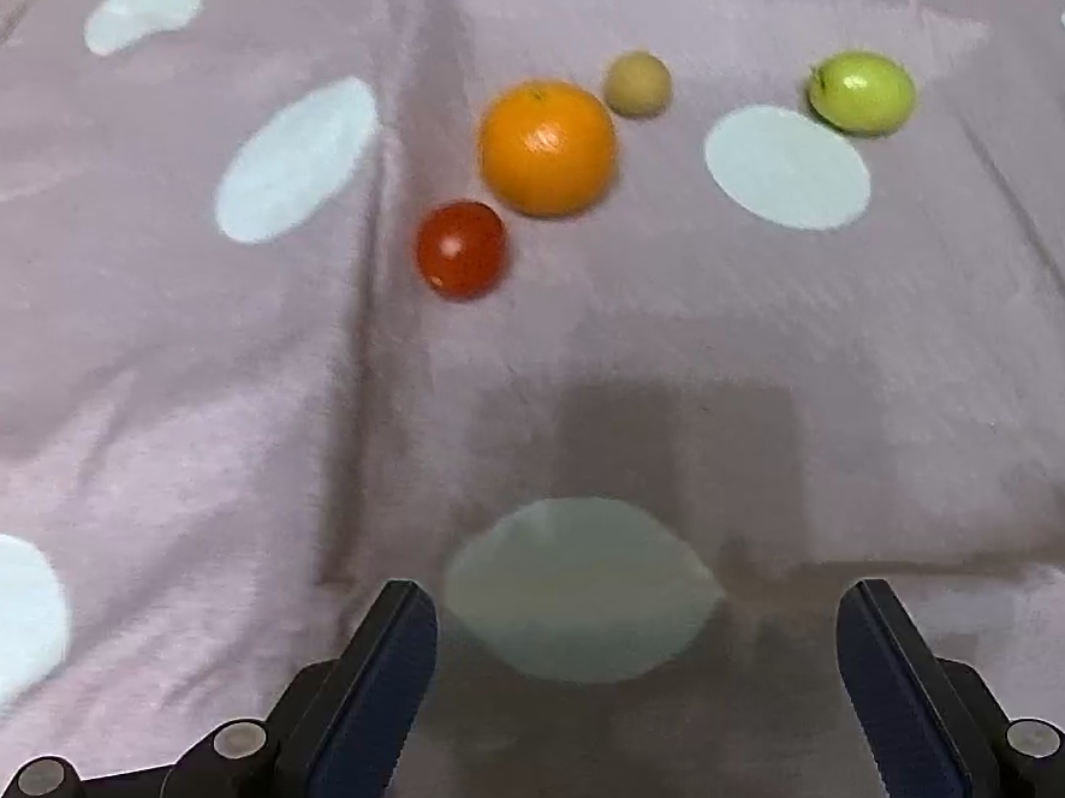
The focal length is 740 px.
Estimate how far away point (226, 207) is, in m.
0.22
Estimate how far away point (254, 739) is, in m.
0.07
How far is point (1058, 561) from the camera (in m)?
0.17
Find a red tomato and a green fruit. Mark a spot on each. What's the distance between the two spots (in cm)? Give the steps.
Red tomato: pixel (464, 240), depth ~ 20.7 cm
Green fruit: pixel (864, 95), depth ~ 27.4 cm
Difference in the image plane ~ 16.2 cm
Depth difference = 27.4 - 20.7 = 6.7 cm
Straight-line distance = sqrt(difference in the image plane**2 + depth difference**2) = sqrt(16.2**2 + 6.7**2) = 17.5 cm
